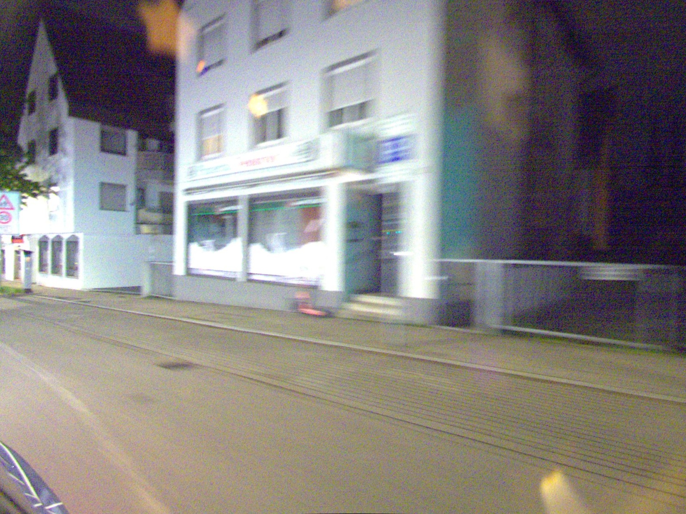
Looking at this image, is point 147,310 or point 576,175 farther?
point 576,175

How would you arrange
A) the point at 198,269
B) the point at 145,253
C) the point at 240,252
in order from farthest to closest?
the point at 145,253 > the point at 198,269 > the point at 240,252

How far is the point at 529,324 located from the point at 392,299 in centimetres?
297

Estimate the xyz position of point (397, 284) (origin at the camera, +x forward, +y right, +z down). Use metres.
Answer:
(12.26, 1.57, 0.77)

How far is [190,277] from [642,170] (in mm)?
55514

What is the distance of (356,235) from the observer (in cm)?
1072

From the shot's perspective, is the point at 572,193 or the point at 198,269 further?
the point at 572,193

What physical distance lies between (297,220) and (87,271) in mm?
15745

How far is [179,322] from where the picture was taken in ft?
36.1

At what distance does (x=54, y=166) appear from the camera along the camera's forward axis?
23180mm

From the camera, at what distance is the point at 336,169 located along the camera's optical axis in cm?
1028

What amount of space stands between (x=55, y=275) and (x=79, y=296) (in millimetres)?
7464

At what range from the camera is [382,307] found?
32.7 feet

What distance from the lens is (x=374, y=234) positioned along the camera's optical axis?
36.7 feet

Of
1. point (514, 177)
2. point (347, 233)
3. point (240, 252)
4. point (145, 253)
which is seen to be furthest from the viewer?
point (145, 253)

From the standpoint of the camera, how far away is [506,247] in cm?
1179

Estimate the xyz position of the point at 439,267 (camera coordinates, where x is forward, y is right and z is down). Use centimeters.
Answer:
(875, 198, 20)

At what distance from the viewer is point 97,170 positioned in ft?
72.1

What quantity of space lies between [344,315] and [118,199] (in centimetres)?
1777

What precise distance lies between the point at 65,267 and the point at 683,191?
59230mm

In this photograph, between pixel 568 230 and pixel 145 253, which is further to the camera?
pixel 145 253

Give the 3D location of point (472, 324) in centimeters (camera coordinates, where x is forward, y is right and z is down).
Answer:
(967, 296, 150)

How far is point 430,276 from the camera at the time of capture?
8.72 metres
